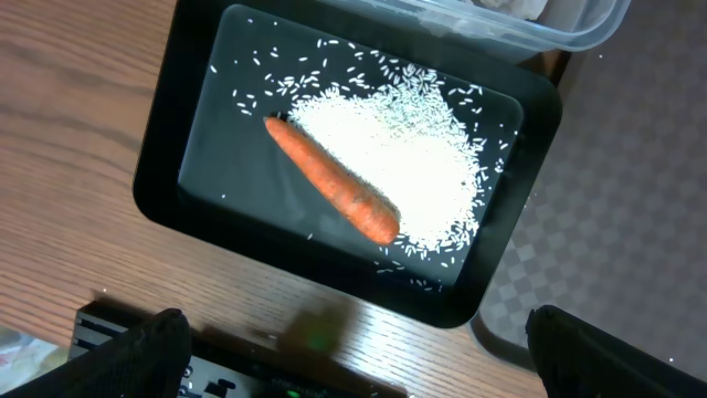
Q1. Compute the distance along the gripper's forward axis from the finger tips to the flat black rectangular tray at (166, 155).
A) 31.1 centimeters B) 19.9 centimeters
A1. B)

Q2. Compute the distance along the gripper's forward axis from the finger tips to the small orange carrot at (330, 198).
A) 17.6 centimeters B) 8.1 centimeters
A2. A)

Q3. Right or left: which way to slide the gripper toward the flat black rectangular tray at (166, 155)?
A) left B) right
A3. A)

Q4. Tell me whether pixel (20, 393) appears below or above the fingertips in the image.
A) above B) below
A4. B)

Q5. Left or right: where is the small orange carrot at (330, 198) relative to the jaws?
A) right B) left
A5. B)

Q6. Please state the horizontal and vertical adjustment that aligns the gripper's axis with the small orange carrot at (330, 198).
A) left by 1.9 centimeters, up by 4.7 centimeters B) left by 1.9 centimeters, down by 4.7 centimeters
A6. B)

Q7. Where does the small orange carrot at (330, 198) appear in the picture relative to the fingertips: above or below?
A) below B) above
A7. B)

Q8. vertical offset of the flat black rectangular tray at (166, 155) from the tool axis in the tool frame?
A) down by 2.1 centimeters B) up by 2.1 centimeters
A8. A)

